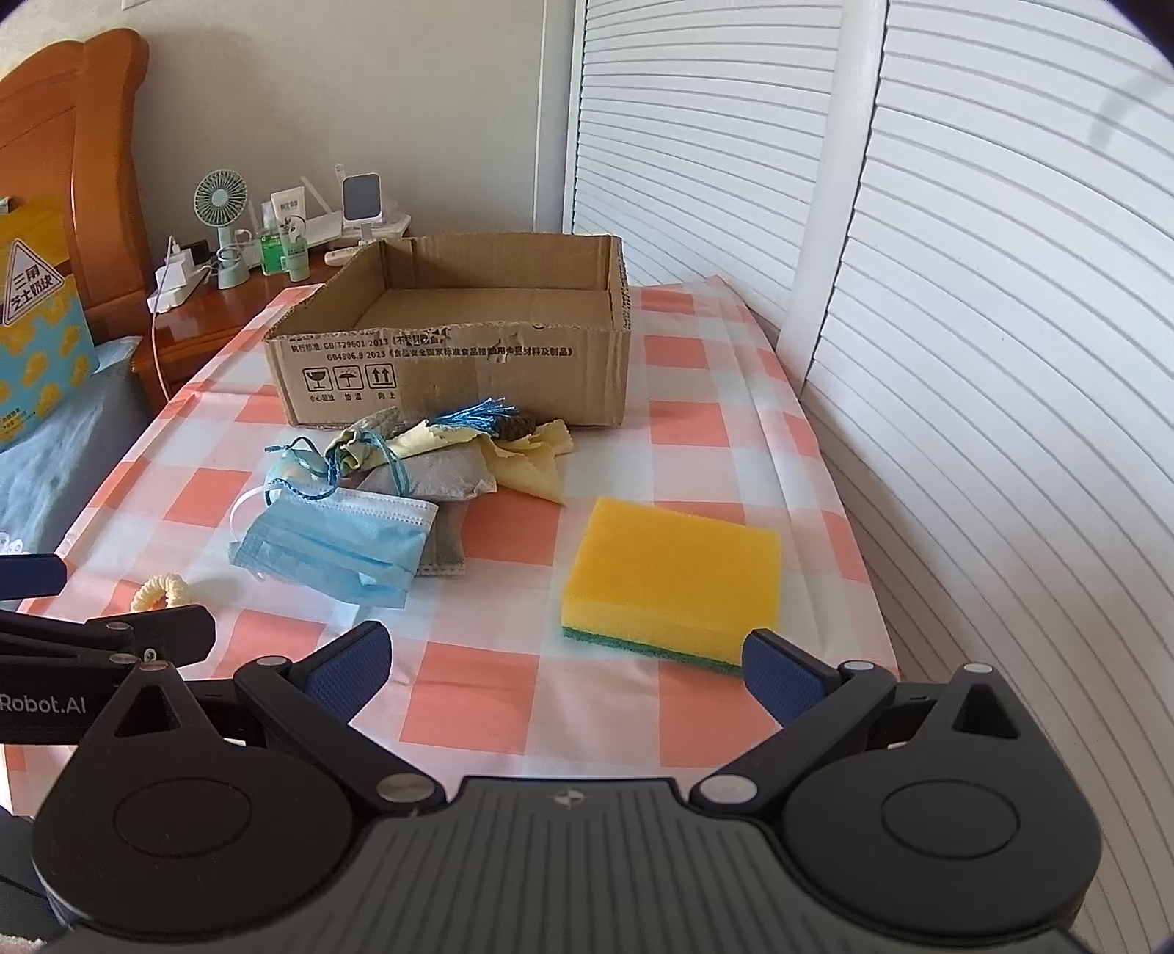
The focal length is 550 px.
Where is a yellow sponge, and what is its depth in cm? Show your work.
Pixel: (670, 584)
Opposite edges: (573, 565), (778, 606)
Size in the image = √((778 − 573)² + (606 − 565)²) = 209 px
Actual size ≈ 9.7 cm
Depth = focal length × actual size / size in the image = 550 × 9.7 / 209 = 25.5 cm
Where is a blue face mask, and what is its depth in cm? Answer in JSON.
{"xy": [352, 544], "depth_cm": 24.8}
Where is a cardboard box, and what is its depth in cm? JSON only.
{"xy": [467, 336], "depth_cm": 32.4}
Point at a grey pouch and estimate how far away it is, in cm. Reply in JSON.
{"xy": [446, 475], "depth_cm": 28.2}
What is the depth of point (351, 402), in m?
0.359
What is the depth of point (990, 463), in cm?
30.2
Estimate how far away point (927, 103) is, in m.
0.247
